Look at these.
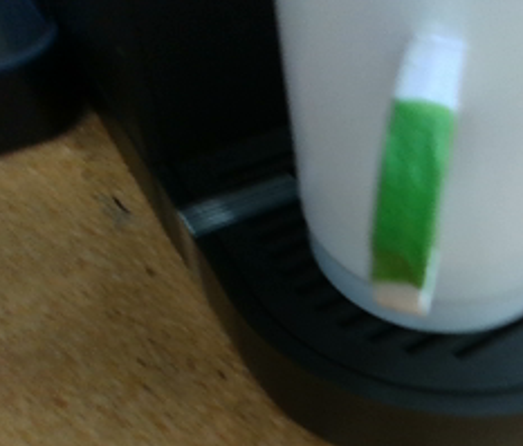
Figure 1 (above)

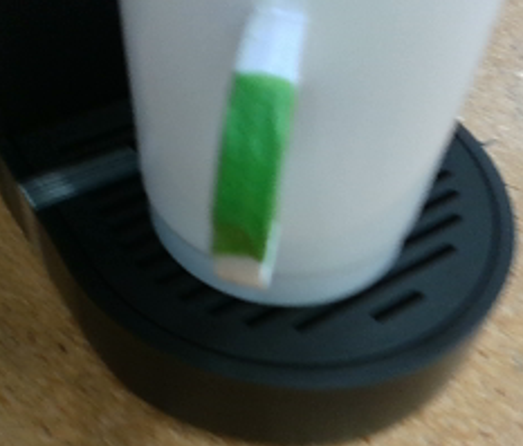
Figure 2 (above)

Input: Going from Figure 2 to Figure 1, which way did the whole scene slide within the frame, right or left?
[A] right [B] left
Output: [A]
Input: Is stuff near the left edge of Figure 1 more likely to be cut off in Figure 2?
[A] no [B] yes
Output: [B]
